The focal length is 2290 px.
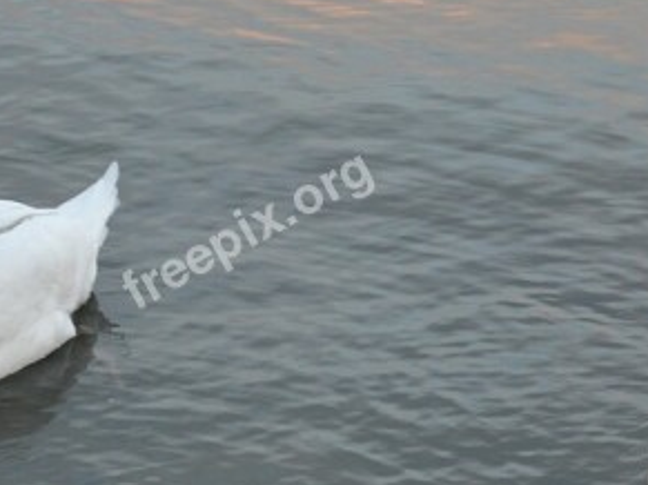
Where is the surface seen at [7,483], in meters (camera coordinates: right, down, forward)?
(-1.33, 1.02, 9.59)

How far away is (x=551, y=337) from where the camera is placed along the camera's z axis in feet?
35.4

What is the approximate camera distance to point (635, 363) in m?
10.5

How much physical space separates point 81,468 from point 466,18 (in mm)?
6215

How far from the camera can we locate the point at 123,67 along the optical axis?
14431 mm

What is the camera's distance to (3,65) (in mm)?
14469

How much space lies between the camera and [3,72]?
1436cm

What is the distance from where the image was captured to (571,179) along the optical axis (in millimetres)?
12586

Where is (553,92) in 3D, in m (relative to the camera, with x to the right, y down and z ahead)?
(1.38, -0.91, 13.84)

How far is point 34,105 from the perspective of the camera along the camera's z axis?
1386 centimetres

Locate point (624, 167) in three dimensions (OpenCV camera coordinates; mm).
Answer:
(1666, -413, 12708)

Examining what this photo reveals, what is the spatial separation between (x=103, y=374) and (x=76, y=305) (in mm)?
730

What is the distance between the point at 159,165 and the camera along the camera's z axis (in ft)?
42.8

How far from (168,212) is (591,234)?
7.54 ft

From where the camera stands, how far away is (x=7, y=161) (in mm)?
13148
